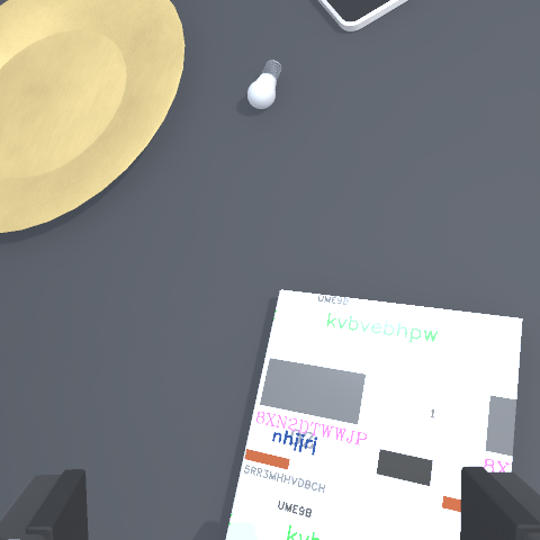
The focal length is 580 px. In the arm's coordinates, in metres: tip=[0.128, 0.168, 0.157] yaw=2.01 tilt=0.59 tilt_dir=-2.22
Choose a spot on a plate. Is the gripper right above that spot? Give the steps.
Plate: at (42, 109)
Spot straight below the gripper: (342, 517)
Offset right in the image ≈ -0.214 m
Offset up in the image ≈ 0.306 m
Image right, in the arm's axes = (cos(yaw), sin(yaw)) = (cos(2.01), sin(2.01)) = (-0.425, 0.905)
Image up, in the arm's axes = (-sin(yaw), cos(yaw)) = (-0.905, -0.425)
Move = offset right × image right + offset up × image up = -0.214 × (-0.425, 0.905) + 0.306 × (-0.905, -0.425) = (-0.186, -0.324) m
New position = tip + move = (0.128, 0.168) + (-0.186, -0.324) = (-0.058, -0.156) m
Length of the move = √((-0.186)² + (-0.324)²) = 0.374 m
Lined up (within 0.02 m)? 0.374 ≥ 0.02, so no
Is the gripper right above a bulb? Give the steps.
Bulb: at (264, 86)
Spot straight below the gripper: (342, 517)
Offset right in the image ≈ -0.026 m
Offset up in the image ≈ 0.263 m
Image right, in the arm's axes = (cos(yaw), sin(yaw)) = (cos(2.01), sin(2.01)) = (-0.425, 0.905)
Image up, in the arm's axes = (-sin(yaw), cos(yaw)) = (-0.905, -0.425)
Move = offset right × image right + offset up × image up = -0.026 × (-0.425, 0.905) + 0.263 × (-0.905, -0.425) = (-0.227, -0.135) m
New position = tip + move = (0.128, 0.168) + (-0.227, -0.135) = (-0.099, 0.033) m
Length of the move = √((-0.227)² + (-0.135)²) = 0.264 m
Lined up (within 0.02 m)? 0.264 ≥ 0.02, so no
